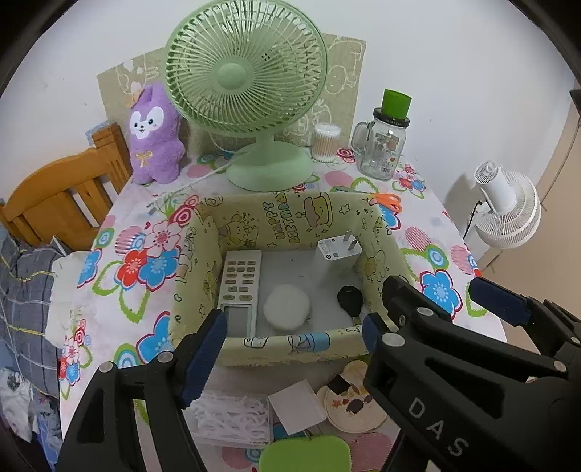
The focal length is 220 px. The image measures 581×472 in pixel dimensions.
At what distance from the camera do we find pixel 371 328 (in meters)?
0.093

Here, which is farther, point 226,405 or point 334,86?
point 334,86

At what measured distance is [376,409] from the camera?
7.24 inches

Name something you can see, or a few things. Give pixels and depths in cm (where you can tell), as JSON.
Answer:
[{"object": "wooden chair", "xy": [57, 203]}, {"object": "white round puck", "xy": [286, 307], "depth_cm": 24.0}, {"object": "white plug adapter", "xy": [339, 249], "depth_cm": 23.7}, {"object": "purple plush", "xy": [152, 134], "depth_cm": 32.7}, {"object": "white card", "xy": [296, 407], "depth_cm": 17.2}, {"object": "black key fob", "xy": [349, 300], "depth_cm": 25.9}]

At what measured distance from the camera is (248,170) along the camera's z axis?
1.316 ft

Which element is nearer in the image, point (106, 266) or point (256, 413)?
point (256, 413)

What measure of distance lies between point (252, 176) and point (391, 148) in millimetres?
274

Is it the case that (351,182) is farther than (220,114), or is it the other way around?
(351,182)

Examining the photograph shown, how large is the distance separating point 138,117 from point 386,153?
0.508m

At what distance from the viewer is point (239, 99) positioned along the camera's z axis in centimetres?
22.1

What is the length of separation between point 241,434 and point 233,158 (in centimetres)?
46.7

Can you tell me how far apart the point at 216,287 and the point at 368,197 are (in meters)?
0.204

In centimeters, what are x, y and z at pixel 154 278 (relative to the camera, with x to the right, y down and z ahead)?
(-19.9, 3.5, 27.6)

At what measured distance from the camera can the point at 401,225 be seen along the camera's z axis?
354 mm

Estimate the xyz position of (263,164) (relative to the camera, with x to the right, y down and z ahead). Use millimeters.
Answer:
(-58, -173, 404)

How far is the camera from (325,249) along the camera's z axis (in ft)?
0.770

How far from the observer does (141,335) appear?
0.225 m

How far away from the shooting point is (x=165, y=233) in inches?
12.80
